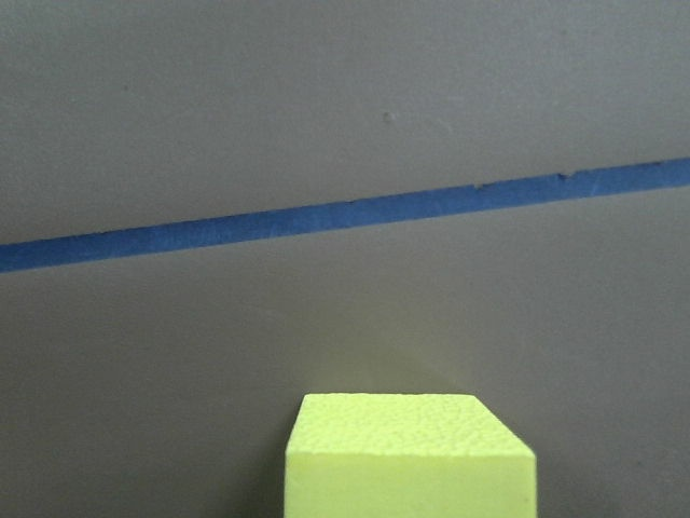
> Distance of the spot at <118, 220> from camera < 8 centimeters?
No.
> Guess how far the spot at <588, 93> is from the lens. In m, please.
Around 0.184 meters.
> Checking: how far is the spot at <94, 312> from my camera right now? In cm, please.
Around 18.1 centimeters.
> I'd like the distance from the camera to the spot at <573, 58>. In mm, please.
Around 184 millimeters.
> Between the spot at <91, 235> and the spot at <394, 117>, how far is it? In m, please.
Around 0.118 meters.
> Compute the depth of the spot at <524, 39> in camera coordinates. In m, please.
Around 0.184 meters.
